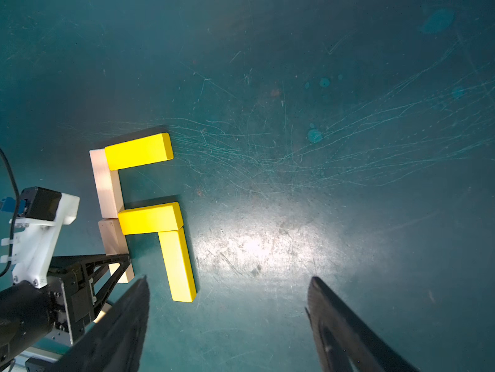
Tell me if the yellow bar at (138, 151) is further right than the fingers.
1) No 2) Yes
1)
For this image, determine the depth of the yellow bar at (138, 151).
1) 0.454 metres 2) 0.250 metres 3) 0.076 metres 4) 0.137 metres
2)
